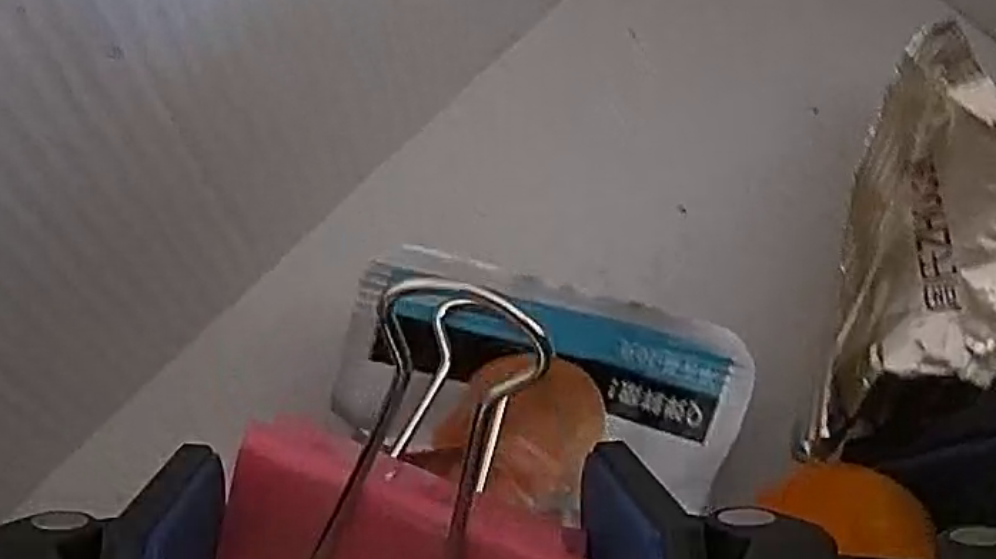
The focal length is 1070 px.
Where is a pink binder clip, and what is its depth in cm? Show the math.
Location: (354, 554)
Edge pixels: (284, 422), (584, 557)
Span in the image = √((584 - 284)² + (557 - 422)²) = 329 px
Physical span ≈ 4.6 cm
Depth = focal length · physical span / span in the image = 1070 · 4.6 / 329 = 15.0 cm
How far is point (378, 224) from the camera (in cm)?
21.8
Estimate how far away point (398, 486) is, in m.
0.143
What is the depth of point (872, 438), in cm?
15.5
